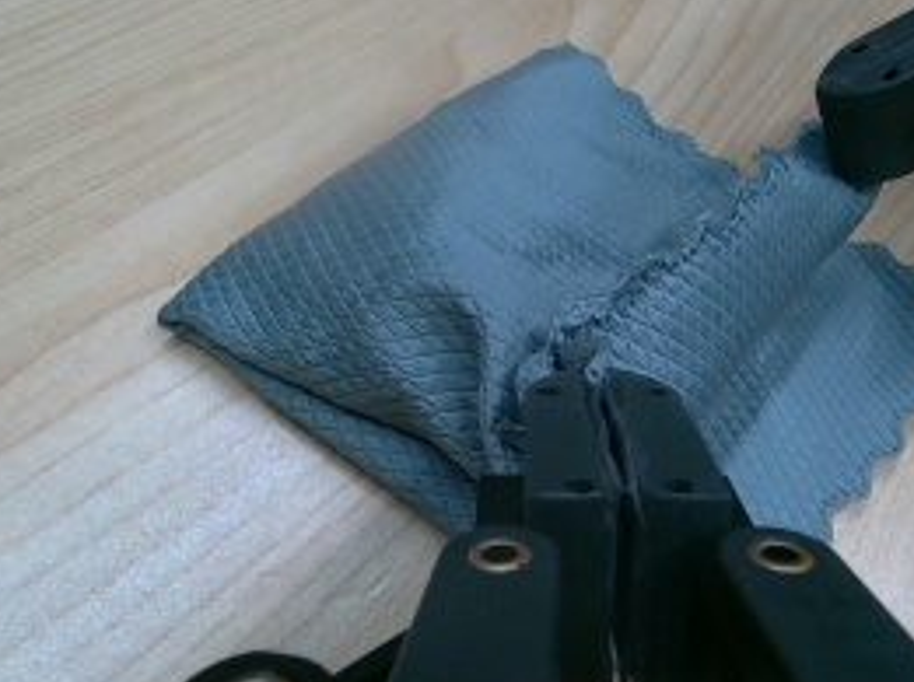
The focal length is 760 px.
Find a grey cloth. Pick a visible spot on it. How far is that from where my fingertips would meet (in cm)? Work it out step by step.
Where the fingertips would meet: at (583, 442), depth ≈ 11.4 cm
Grey cloth: at (537, 243), depth ≈ 13.7 cm
Ahead = object depth − fingertip depth = 13.7 − 11.4 = 2.3 cm
Right of the fingertips ≈ -0.6 cm
Down from the fingertips ≈ -3.4 cm
Total distance = √(ahead² + right² + down²) = √(2.3² + (-0.6)² + (-3.4)²) = 4.1 cm
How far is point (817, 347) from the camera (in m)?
0.164
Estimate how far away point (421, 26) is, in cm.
20.0
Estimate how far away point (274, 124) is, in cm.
17.2
